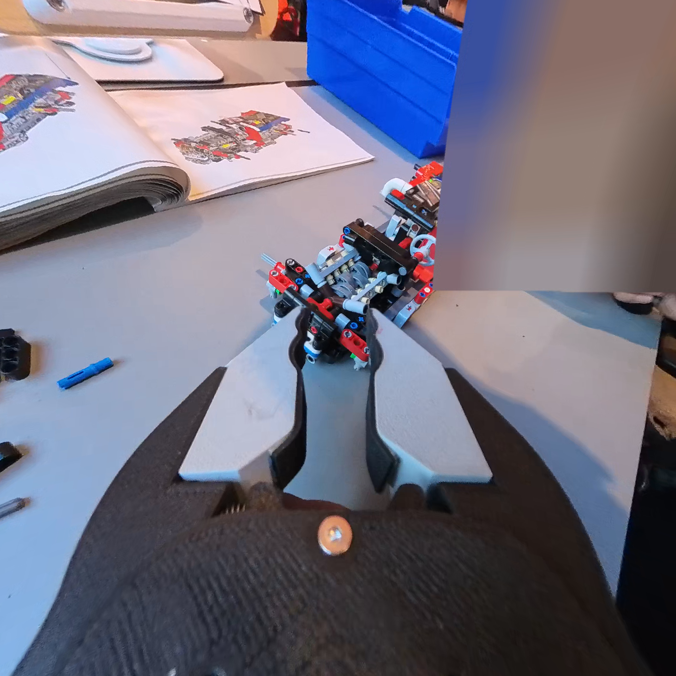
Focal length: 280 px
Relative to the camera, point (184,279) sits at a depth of 7.9 inches.
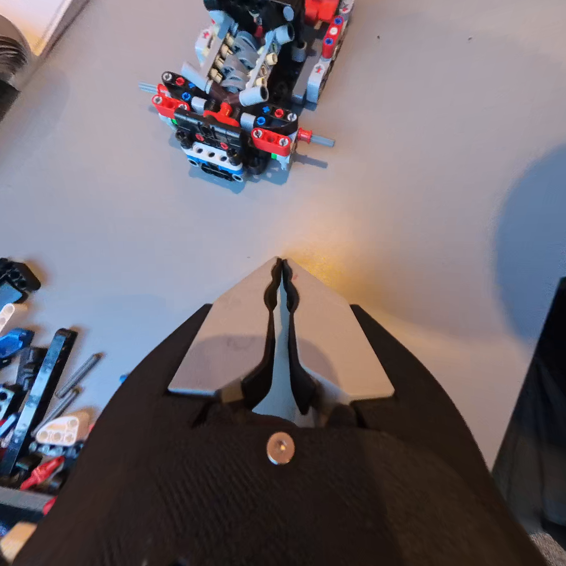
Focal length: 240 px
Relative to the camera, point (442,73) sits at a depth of 6.6 inches.
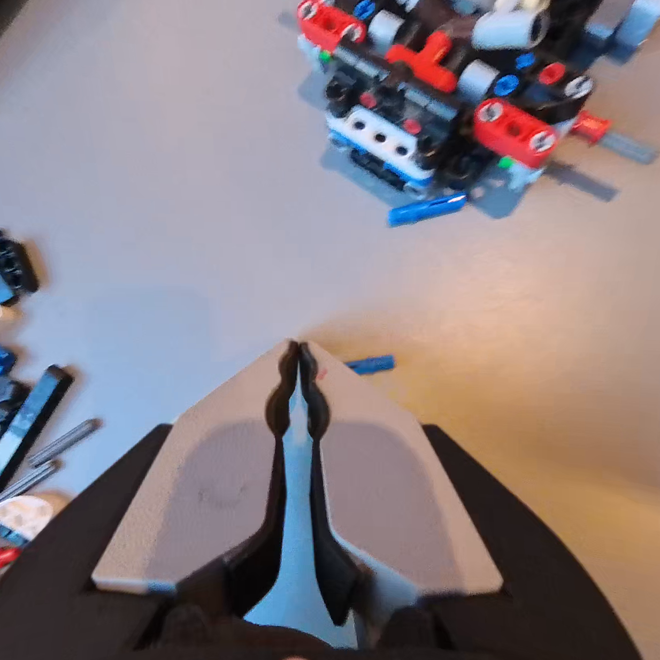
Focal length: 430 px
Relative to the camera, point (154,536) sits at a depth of 2.6 inches.
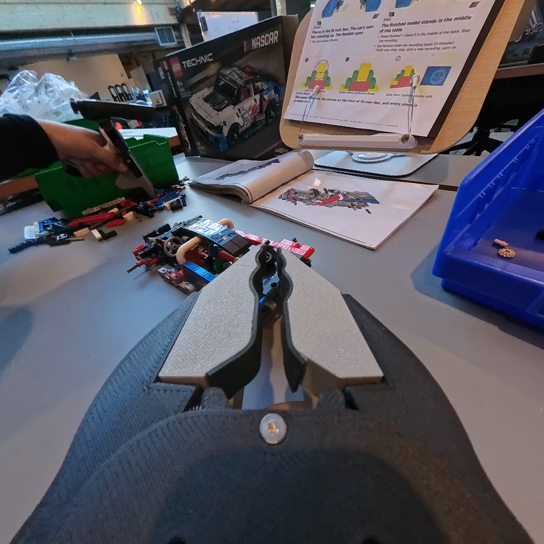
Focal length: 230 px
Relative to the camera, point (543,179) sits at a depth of 12.1 inches.
